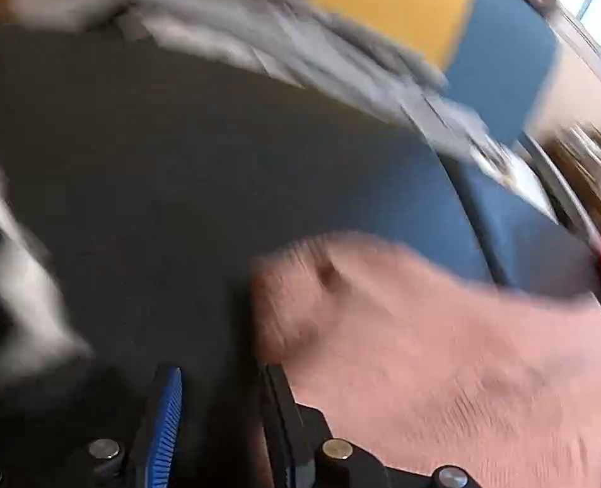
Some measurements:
Input: Which of the spot at pixel (x=105, y=254) and the spot at pixel (x=55, y=355) is at the front, depth-wise?
Output: The spot at pixel (x=55, y=355)
Input: For my depth test, please say which of the spot at pixel (x=110, y=362) and the spot at pixel (x=196, y=285) is the farther object.
Output: The spot at pixel (x=196, y=285)
Input: Tell me how far into the scene the spot at pixel (x=23, y=210) sits, measured from the camera. Roughly is fine. Don't use digits.
Output: Sixteen centimetres
Input: As seen in the photo, which lies farther from the camera: the spot at pixel (x=355, y=406) or the spot at pixel (x=482, y=198)?
Output: The spot at pixel (x=482, y=198)
Input: If I drew a straight line from the spot at pixel (x=55, y=355) to the spot at pixel (x=355, y=406), how long would it be? Roughly is fine. Don't use digits.
Output: Twelve centimetres
Input: What's the as-the-crow-flies distance from the spot at pixel (x=110, y=362) to the spot at pixel (x=482, y=198)? Roughly is fine. Don't use digits.
Output: Forty-three centimetres
Input: How much distance lies between the spot at pixel (x=105, y=254) and the spot at pixel (x=196, y=285), point to point? Roughly is fine. Don't use digits.
Output: Five centimetres
